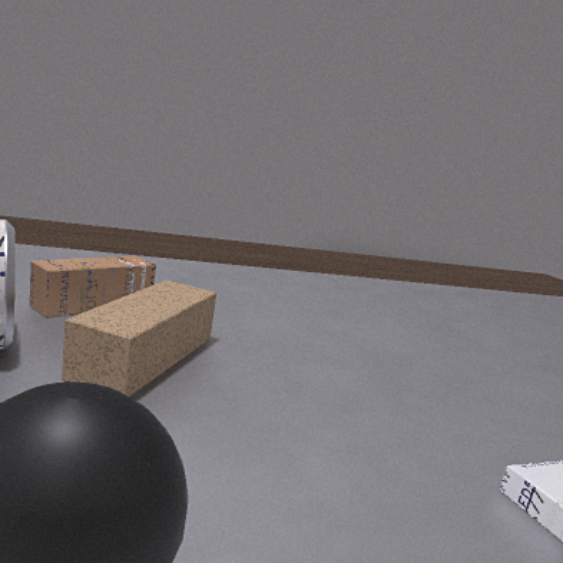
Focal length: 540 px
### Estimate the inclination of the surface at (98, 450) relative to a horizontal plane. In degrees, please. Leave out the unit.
36

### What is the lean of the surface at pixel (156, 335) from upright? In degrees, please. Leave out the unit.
0

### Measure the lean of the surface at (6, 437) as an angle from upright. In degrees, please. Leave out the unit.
54

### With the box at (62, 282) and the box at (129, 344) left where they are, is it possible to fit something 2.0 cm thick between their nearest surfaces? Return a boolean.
true

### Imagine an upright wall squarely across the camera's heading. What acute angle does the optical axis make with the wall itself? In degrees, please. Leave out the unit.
76

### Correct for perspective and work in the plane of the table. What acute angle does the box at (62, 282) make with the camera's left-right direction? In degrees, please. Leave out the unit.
48

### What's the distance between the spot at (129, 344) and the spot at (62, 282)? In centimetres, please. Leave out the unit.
12.8

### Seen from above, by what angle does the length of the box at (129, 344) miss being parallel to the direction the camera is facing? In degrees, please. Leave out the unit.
14

